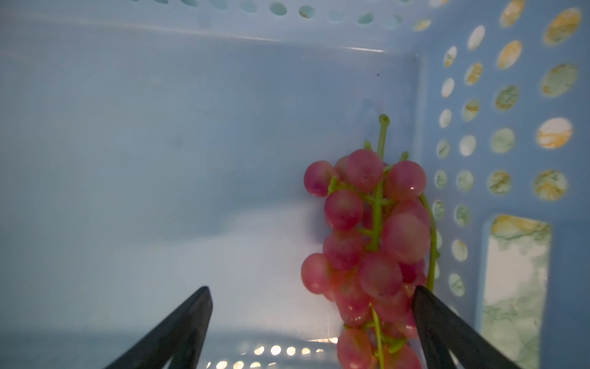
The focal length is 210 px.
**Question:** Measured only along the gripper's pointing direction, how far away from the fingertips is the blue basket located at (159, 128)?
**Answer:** Something like 5.9 cm.

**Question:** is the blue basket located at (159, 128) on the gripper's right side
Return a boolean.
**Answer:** False

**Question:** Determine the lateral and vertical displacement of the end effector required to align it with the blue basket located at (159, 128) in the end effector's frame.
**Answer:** It's 8.9 cm to the left and 5.9 cm up.

